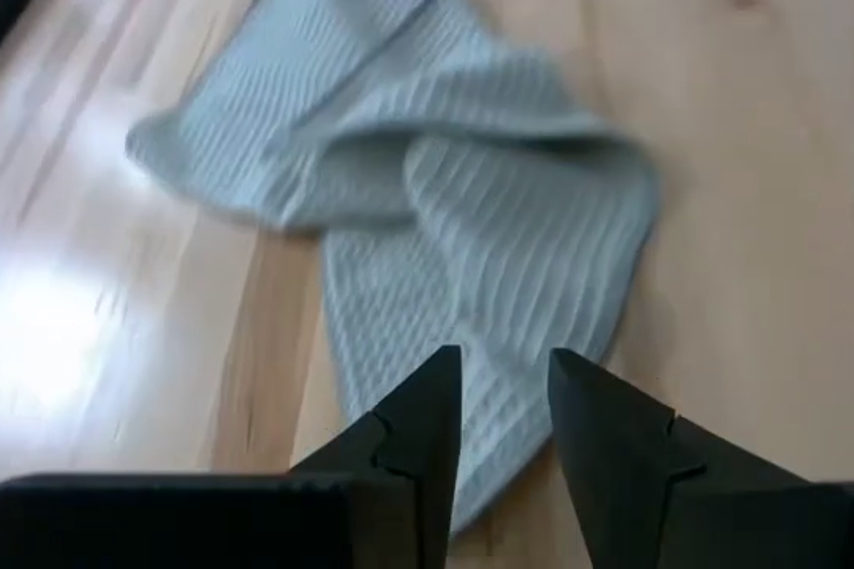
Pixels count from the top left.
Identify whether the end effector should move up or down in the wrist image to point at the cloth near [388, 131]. From the wrist cam's viewpoint, getting the tool on the cloth near [388, 131] means going up.
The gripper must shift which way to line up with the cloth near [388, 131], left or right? For alignment with the cloth near [388, 131], the direction of travel is left.
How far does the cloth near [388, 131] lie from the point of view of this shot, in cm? The camera's distance to the cloth near [388, 131] comes out to 26.6 cm.
